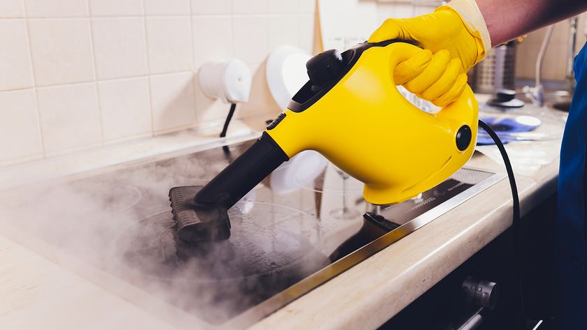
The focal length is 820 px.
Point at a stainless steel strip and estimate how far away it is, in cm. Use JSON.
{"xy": [356, 257], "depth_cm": 108.9}
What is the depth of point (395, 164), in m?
1.157
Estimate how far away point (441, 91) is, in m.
1.205
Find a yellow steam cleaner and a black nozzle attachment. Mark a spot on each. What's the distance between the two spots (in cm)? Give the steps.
Yellow steam cleaner: pixel (343, 137), depth ≈ 113.5 cm
Black nozzle attachment: pixel (222, 192), depth ≈ 113.9 cm
Difference across the image ≈ 18.4 cm
Depth difference = 113.9 − 113.5 = 0.4 cm
Straight-line distance = √(difference across the image² + depth difference²) = √(18.4² + 0.4²) = 18.4 cm
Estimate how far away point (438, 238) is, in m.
1.152
